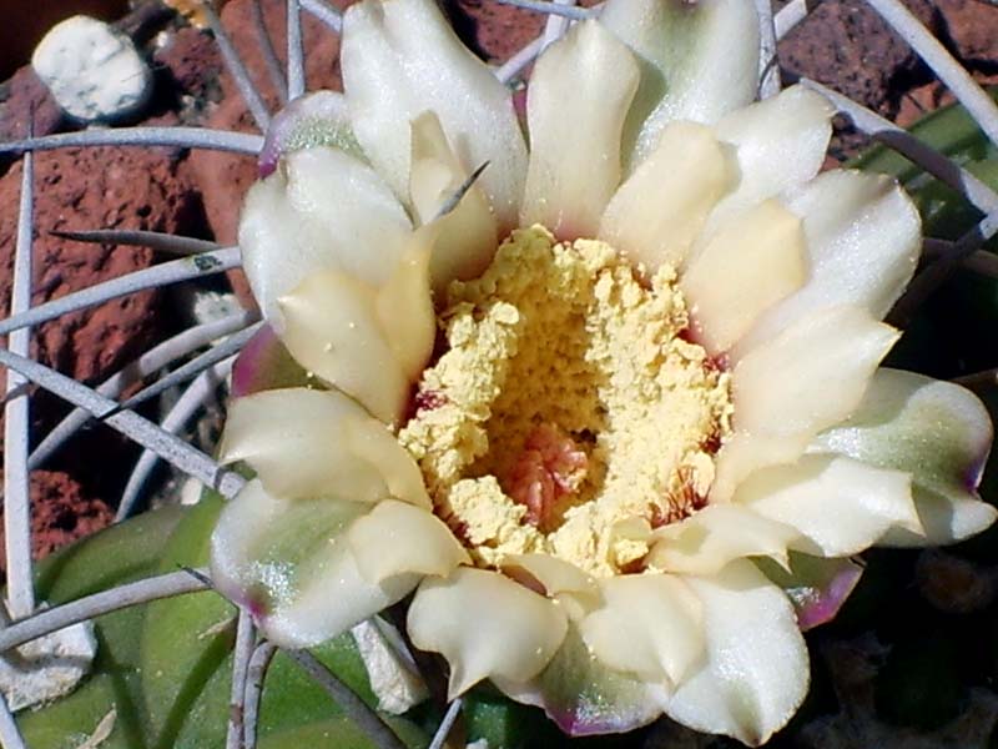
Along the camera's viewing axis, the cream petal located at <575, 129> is 138 mm out.
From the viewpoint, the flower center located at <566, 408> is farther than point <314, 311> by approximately 21 mm.
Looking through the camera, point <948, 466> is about 134 mm away.
